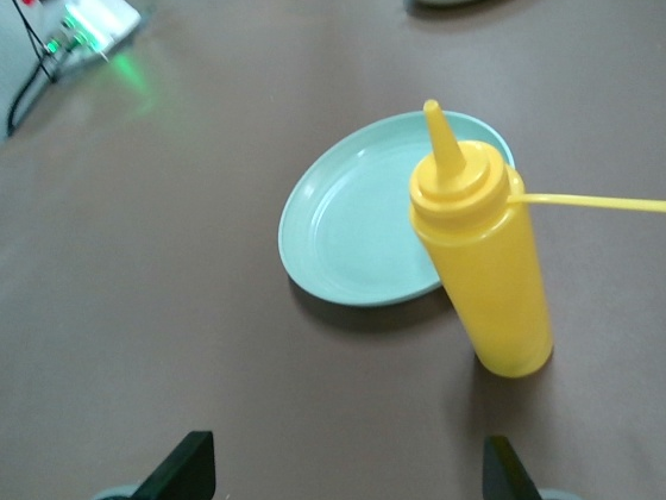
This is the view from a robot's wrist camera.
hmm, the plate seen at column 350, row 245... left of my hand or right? left
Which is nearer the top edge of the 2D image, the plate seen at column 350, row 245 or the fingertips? the plate seen at column 350, row 245
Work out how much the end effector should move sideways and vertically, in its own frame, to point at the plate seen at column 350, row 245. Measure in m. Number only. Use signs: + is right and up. [-0.014, 0.060]
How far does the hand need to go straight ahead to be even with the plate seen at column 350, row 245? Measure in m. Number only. 0.222
